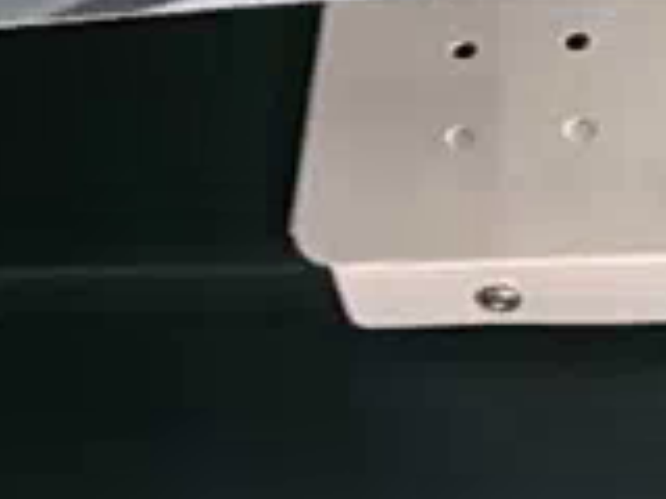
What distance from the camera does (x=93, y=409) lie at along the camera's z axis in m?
0.242

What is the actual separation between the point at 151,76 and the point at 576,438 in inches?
6.31

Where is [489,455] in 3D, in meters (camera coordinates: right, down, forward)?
(0.038, 0.050, 0.214)

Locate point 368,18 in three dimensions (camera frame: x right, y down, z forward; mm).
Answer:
(10, -63, 252)

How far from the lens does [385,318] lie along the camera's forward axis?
226 millimetres

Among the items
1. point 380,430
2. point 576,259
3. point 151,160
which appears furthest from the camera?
point 151,160

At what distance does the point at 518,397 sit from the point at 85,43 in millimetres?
177

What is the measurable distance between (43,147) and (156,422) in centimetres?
8.9

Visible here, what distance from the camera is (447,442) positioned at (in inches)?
8.56

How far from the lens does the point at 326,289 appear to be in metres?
0.223

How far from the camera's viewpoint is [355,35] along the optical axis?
0.249 metres

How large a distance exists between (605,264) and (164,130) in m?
0.129

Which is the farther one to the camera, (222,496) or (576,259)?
(222,496)

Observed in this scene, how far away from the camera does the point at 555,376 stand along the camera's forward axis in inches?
8.67

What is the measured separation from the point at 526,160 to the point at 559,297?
0.110 feet

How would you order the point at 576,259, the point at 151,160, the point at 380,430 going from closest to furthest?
the point at 576,259
the point at 380,430
the point at 151,160

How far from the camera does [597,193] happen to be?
20.5 cm

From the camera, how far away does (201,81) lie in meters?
0.268

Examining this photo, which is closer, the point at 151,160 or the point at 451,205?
the point at 451,205

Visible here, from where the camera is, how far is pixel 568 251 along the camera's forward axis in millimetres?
199

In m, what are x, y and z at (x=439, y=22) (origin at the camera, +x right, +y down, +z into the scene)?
(0.029, -0.060, 0.245)

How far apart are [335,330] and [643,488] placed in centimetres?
8.6

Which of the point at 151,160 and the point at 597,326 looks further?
the point at 151,160
